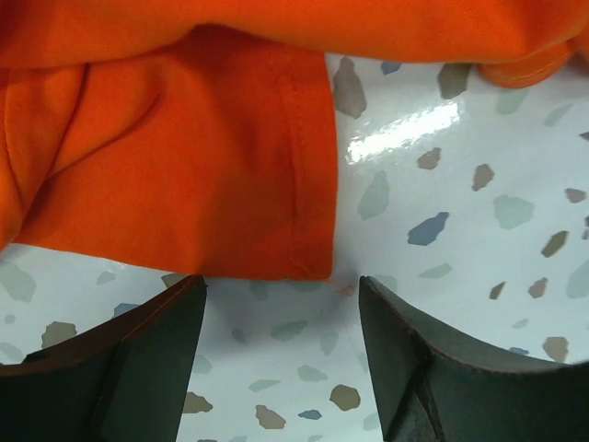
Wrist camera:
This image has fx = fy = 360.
* **the point at (488, 247) distance from viewpoint:** 16 cm
* **the point at (21, 115) camera distance:** 11 cm
* **shallower of the point at (546, 63) and the point at (465, 226):** the point at (546, 63)
* **distance camera to the point at (59, 307):** 15 cm
